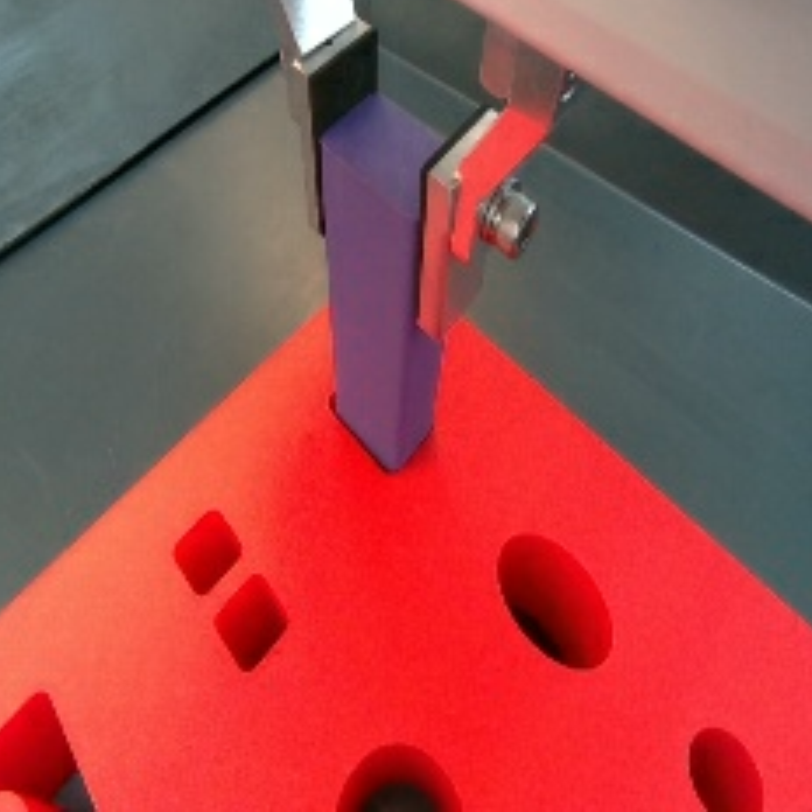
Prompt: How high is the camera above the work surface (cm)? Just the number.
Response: 21.7

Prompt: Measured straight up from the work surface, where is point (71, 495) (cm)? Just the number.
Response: 0.0

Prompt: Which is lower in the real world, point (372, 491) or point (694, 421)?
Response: point (694, 421)

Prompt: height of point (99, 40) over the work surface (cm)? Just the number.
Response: 4.4

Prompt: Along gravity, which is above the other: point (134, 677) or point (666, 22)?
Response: point (666, 22)

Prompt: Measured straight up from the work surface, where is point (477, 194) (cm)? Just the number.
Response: 14.7

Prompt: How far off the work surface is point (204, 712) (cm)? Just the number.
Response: 4.9

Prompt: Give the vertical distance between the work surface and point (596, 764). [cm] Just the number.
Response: 4.9

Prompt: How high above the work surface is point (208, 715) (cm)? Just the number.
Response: 4.9

